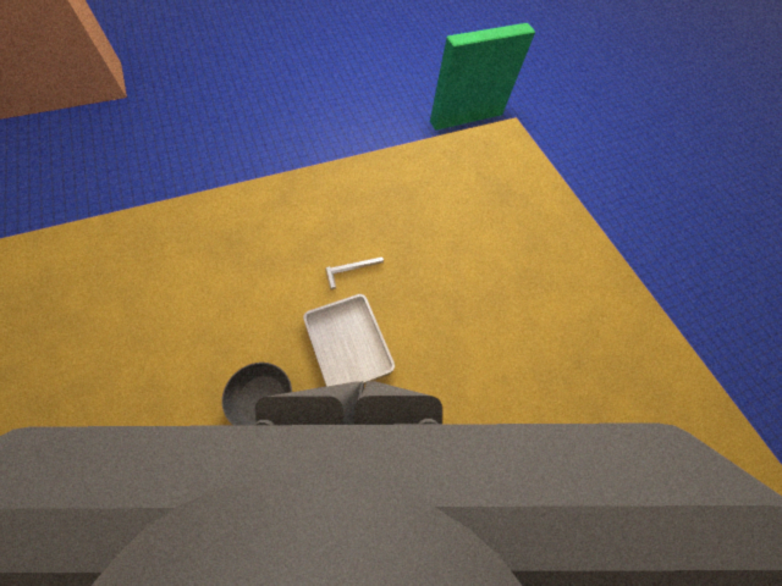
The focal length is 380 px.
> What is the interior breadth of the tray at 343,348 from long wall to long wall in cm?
7.7
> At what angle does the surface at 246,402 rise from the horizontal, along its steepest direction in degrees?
0
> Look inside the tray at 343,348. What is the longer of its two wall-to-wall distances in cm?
10.3
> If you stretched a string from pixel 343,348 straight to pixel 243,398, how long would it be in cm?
12.7
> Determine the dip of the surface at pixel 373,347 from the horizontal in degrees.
1
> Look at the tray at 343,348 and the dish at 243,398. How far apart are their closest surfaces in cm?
3.7
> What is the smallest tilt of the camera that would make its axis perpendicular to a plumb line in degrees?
63
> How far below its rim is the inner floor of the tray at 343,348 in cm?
1.2
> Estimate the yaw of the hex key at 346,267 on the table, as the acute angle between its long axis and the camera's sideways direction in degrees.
16
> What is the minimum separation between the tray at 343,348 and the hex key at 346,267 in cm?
2.4
